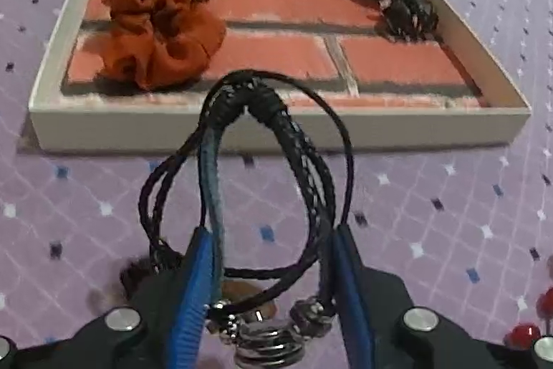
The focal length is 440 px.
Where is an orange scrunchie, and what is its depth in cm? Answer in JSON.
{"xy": [166, 37], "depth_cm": 29.1}
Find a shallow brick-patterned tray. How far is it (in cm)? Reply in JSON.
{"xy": [297, 14], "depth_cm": 37.9}
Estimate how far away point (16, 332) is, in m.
0.155
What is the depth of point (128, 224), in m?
0.209
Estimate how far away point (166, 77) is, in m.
0.274
